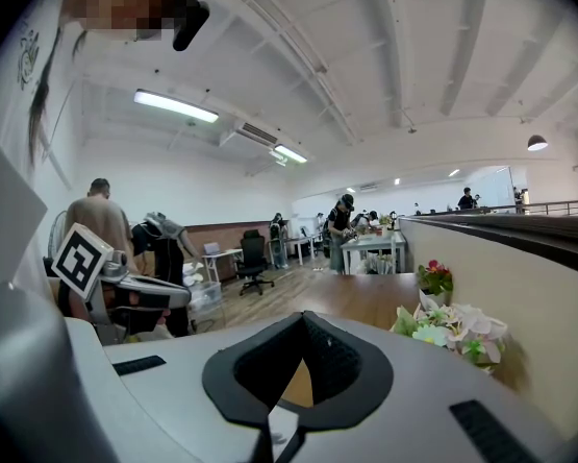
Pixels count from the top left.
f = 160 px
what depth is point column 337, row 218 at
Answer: 220 centimeters.
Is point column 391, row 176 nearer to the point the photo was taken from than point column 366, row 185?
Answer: Yes.
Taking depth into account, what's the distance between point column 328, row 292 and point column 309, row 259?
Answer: 438 centimeters.
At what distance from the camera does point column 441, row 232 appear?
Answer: 41 centimeters.
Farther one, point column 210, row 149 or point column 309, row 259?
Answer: Point column 309, row 259.
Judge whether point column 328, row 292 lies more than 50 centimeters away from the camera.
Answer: Yes.
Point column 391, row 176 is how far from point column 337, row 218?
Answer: 282 centimeters.
